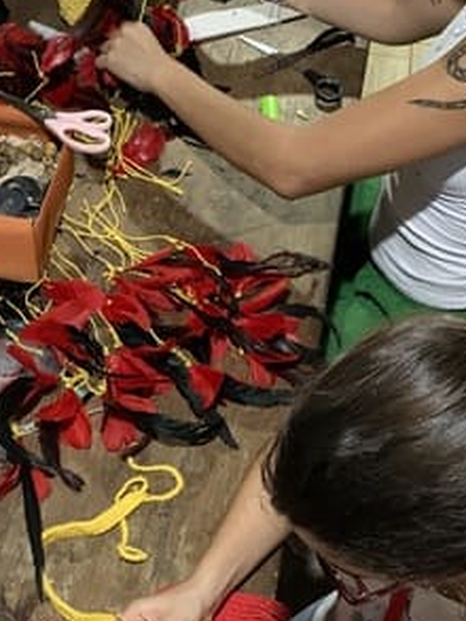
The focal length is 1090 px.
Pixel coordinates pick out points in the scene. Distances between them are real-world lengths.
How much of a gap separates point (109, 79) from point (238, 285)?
44 cm

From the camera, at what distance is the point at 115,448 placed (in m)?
1.29

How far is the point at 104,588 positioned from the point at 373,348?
0.44 meters

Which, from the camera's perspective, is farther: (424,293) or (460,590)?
(424,293)

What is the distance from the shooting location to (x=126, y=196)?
161 cm

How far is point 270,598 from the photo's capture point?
3.89 ft

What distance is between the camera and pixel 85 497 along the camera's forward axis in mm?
1247

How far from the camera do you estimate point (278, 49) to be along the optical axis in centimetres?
189

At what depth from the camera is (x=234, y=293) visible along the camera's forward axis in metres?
1.47

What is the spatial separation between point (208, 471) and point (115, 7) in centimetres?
81

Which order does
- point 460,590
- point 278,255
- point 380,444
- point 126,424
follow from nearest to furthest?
point 380,444 → point 460,590 → point 126,424 → point 278,255

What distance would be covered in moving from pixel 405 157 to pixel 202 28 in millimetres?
573

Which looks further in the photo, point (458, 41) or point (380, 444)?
point (458, 41)

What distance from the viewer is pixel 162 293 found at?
144cm

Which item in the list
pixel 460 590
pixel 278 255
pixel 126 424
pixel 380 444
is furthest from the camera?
pixel 278 255

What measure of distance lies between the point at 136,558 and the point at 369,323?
0.76 metres

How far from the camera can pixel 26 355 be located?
1.36 m

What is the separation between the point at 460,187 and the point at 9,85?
2.27 feet

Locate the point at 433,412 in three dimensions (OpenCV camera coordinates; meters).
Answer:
(0.16, 0.08, 0.88)

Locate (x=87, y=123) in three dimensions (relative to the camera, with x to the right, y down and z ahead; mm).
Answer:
(-210, -265, 1622)

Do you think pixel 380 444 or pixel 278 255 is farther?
pixel 278 255

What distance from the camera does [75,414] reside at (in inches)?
51.3

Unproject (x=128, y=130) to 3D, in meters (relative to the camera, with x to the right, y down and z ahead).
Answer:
(-0.16, -0.27, 1.68)
